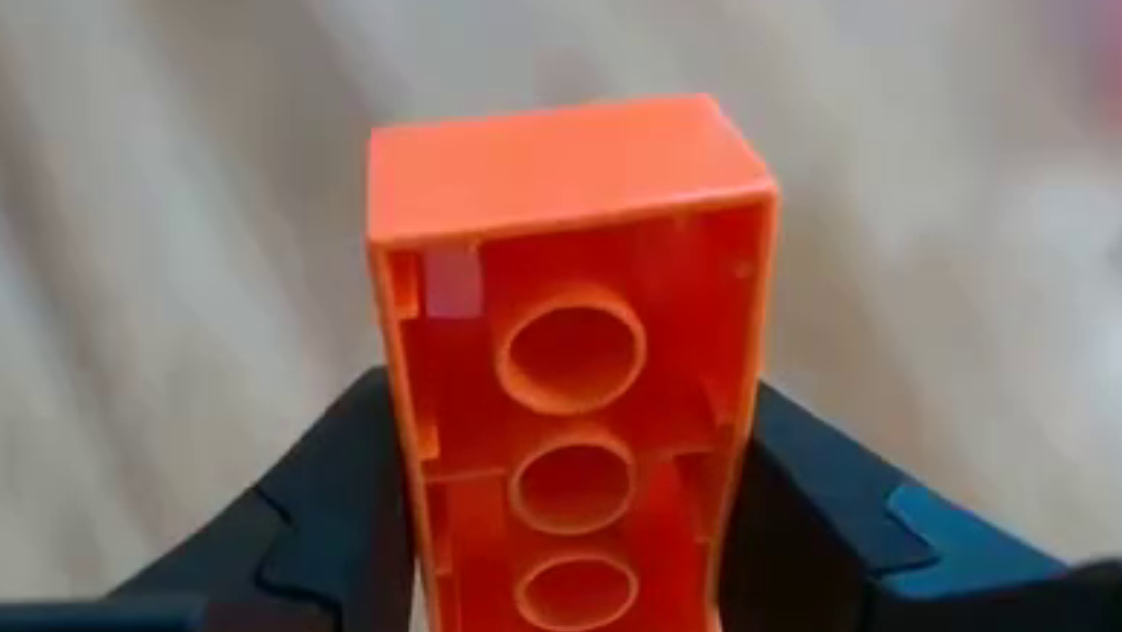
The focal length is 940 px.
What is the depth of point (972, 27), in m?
0.23
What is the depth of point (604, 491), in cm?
8.8
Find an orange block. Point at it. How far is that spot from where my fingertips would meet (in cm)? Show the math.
Where the fingertips would meet: at (547, 404), depth ≈ 10.9 cm
Orange block: at (572, 224), depth ≈ 7.2 cm
Forward = object depth - fingertip depth = 7.2 - 10.9 = -3.7 cm
Right of the fingertips ≈ -0.2 cm
Down from the fingertips ≈ -2.0 cm
Straight-line distance = √(forward² + right² + down²) = √((-3.7)² + (-0.2)² + (-2.0)²) = 4.2 cm
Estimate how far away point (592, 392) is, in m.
0.08
